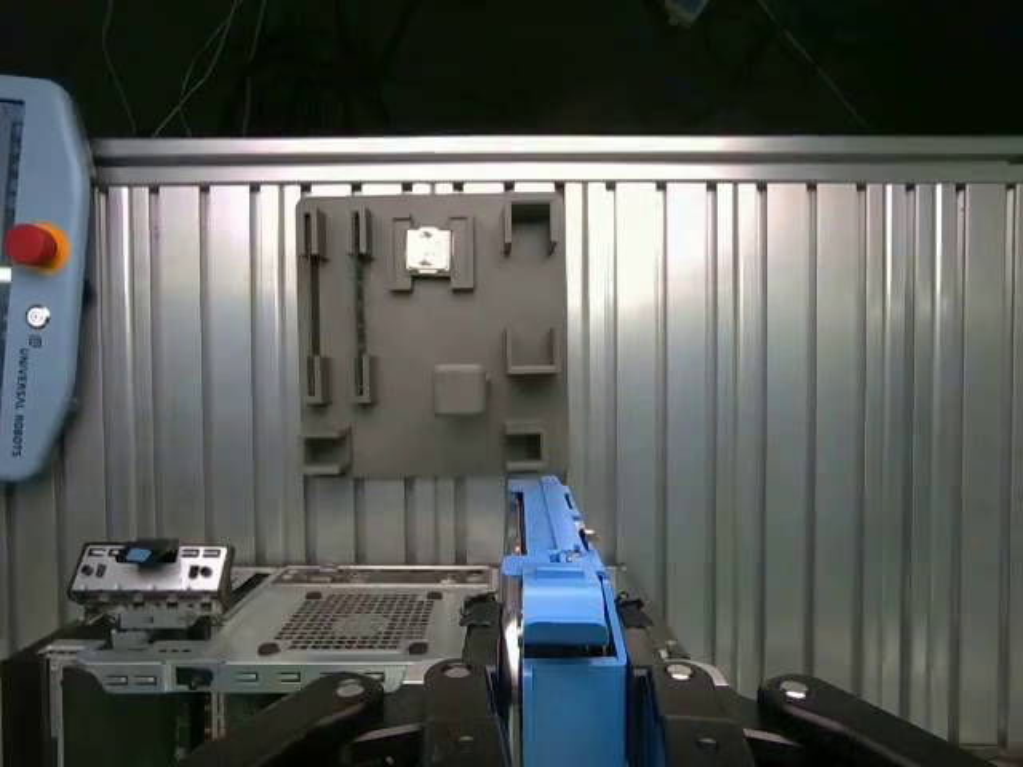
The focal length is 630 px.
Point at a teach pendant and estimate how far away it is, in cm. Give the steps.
Pixel: (34, 272)
Edges: (45, 79), (45, 464)
Apparent size = 464 - 79 = 385 px
Real size: about 28.0 cm
Distance from the camera = focal length * real size / apparent size = 630 * 28.0 / 385 = 45.8 cm
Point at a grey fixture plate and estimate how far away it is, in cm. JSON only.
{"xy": [433, 336], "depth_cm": 48.6}
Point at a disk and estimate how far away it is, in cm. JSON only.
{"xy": [563, 639], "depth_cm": 12.4}
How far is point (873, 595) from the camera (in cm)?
50.3
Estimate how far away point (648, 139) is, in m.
0.49
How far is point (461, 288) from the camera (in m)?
0.48
